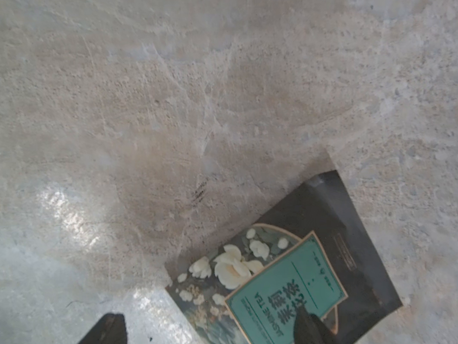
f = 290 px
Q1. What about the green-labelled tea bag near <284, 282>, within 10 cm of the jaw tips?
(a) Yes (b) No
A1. (a) Yes

